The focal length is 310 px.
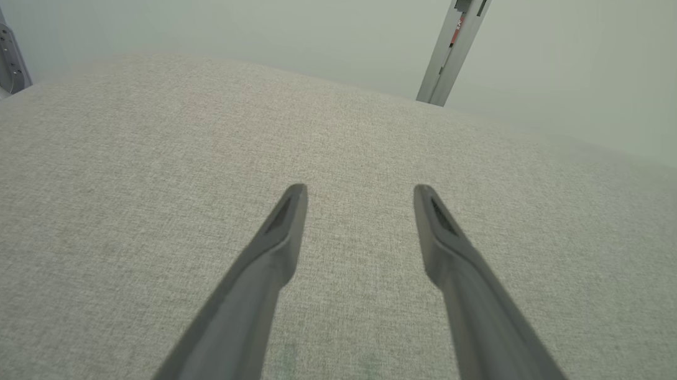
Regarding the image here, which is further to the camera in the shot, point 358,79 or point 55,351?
point 358,79

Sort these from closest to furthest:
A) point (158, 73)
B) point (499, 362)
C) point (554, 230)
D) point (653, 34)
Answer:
1. point (499, 362)
2. point (554, 230)
3. point (158, 73)
4. point (653, 34)

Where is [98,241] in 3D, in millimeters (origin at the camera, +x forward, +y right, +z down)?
(179, -139, 30)

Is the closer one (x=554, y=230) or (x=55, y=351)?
(x=55, y=351)

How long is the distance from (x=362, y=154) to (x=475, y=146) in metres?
0.149

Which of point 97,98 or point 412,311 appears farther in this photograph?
point 97,98

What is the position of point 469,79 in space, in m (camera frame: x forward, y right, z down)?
(0.696, 0.313, -0.264)

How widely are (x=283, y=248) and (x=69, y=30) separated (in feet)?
3.010

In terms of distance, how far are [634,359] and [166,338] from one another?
0.926ft

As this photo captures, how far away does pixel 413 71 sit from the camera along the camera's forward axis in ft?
2.265

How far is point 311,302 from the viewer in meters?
0.177

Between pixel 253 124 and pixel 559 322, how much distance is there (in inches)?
11.39

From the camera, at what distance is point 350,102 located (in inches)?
14.85

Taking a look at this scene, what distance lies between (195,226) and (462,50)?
680 millimetres

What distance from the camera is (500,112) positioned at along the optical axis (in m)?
0.738

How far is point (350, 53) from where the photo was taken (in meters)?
0.673

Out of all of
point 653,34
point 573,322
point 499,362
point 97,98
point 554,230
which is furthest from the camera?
point 653,34

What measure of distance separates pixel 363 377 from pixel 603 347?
16.3 centimetres

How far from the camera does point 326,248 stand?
7.98 inches

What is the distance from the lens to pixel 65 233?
17.9cm

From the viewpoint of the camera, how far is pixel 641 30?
59.5 cm

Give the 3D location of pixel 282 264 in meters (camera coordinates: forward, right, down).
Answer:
(0.083, -0.015, 0.020)

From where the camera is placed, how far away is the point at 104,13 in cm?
64.2
